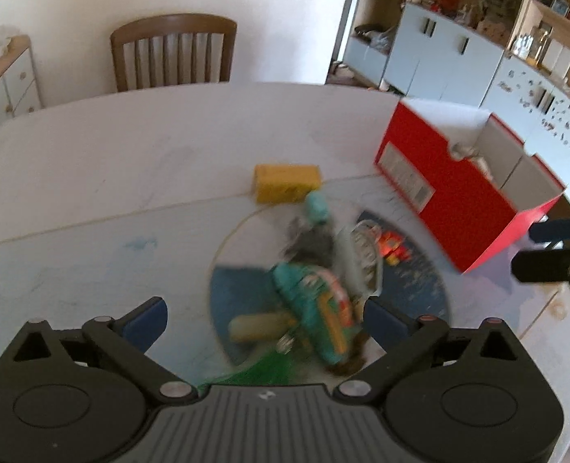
Prompt: How far does the spot at pixel (444,353) lie from the point of view of this shot, in cm? Tell me briefly.
Response: About 8.1 cm from the camera.

Prompt: Could you check which is nearer to the camera, the spot at pixel (138,177) or the spot at pixel (468,111)? Tell me briefly.
Response: Should be the spot at pixel (138,177).

Prompt: Depth-wise, how much farther is the spot at pixel (301,56) than the spot at pixel (118,178), in cm? Tell me briefly.
Response: 91.0 cm.

Prompt: How much distance separates the camera from the spot at pixel (227,62), in cm? Tell me briefly.
Response: Roughly 101.4 cm from the viewpoint.

